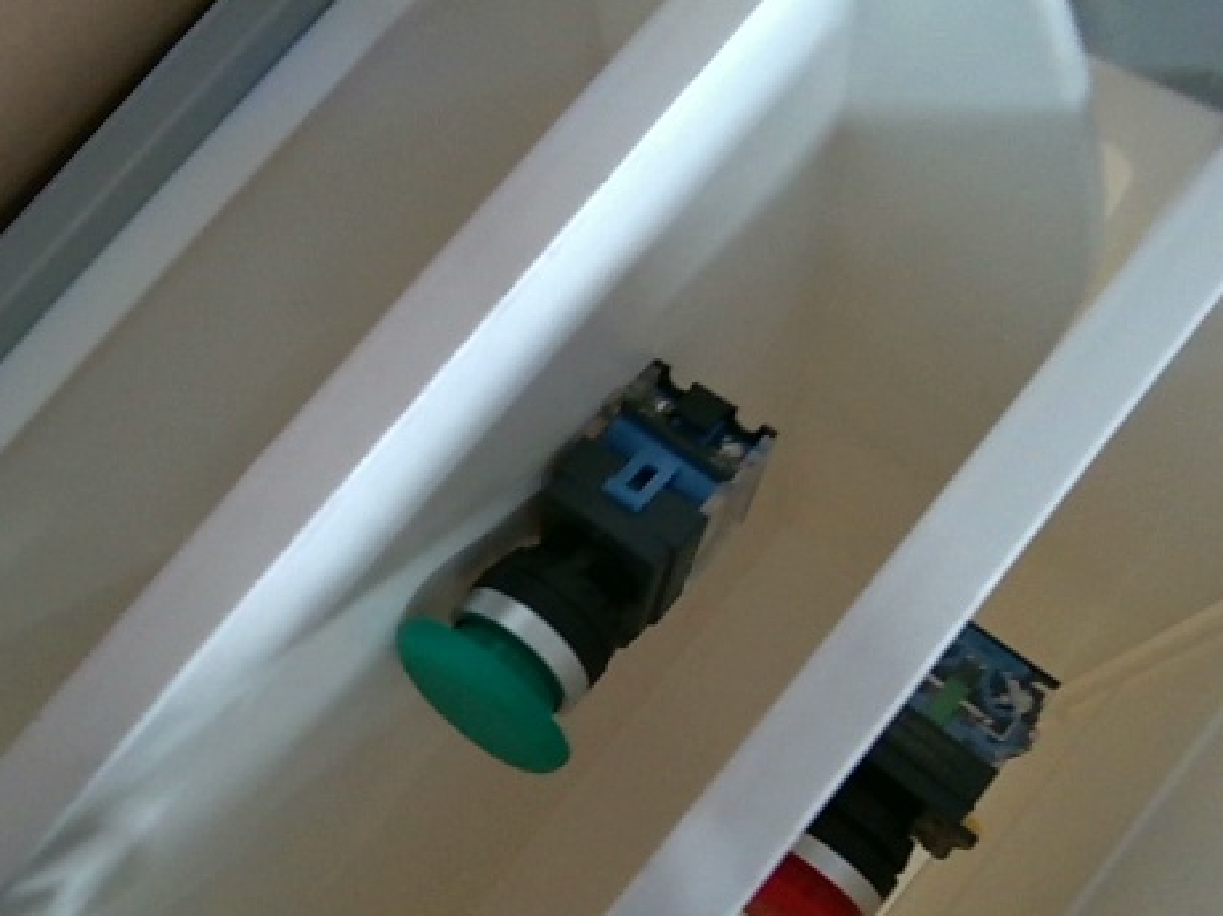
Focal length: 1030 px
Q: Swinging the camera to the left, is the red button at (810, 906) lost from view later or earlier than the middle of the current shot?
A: earlier
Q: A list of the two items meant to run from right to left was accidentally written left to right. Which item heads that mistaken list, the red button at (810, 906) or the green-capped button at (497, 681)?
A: the green-capped button
